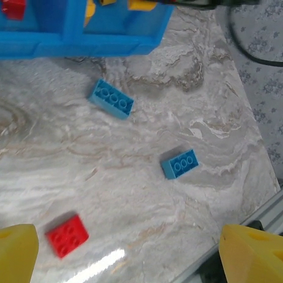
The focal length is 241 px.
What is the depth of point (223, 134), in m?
0.511
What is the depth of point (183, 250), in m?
0.389
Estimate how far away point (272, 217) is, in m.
0.544
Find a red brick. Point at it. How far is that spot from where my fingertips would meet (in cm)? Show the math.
Where the fingertips would meet: pixel (128, 237), depth ≈ 9.3 cm
Red brick: pixel (68, 234), depth ≈ 28.2 cm
Forward = object depth - fingertip depth = 28.2 - 9.3 = 18.9 cm
Right of the fingertips ≈ -6.8 cm
Down from the fingertips ≈ 6.8 cm
Straight-line distance = √(forward² + right² + down²) = √(18.9² + (-6.8)² + 6.8²) = 21.2 cm
